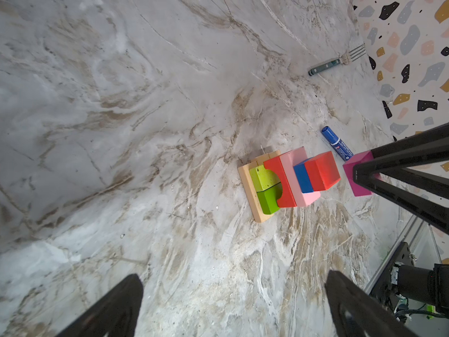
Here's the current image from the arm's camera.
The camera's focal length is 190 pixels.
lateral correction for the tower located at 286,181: right
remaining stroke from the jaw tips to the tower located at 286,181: 5.2 in
